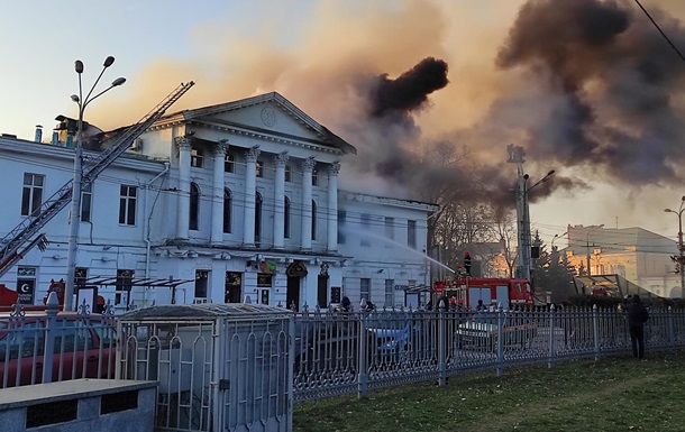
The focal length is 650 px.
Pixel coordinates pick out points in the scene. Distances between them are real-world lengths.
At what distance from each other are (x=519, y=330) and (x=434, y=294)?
17.1m

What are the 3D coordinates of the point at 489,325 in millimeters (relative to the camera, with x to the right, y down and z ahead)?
(3246, 2437, 14320)

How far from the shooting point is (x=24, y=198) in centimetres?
3012

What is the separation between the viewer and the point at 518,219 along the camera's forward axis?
3588 centimetres

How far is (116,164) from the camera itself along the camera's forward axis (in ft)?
108

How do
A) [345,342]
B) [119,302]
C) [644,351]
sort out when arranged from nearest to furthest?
[345,342] < [644,351] < [119,302]

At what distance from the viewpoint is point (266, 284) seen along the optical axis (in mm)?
39312

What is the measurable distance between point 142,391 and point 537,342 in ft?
40.6

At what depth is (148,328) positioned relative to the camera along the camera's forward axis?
611 centimetres

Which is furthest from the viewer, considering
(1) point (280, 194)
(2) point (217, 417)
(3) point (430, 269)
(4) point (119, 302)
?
(3) point (430, 269)

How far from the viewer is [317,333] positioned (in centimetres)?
1039

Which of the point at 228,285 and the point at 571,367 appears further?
the point at 228,285

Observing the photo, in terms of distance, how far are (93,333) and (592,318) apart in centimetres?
1455

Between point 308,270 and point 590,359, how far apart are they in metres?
25.0

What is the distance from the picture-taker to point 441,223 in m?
49.2

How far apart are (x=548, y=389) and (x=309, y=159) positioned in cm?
3112

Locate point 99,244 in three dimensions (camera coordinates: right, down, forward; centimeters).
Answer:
(-1222, 141, 3250)

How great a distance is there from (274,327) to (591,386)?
8260 mm

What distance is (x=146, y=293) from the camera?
3409 cm

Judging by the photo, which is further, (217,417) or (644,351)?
(644,351)

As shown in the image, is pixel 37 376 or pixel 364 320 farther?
pixel 364 320

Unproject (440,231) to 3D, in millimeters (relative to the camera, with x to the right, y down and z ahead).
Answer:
(7680, 1229, 50531)

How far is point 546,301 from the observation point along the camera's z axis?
138ft
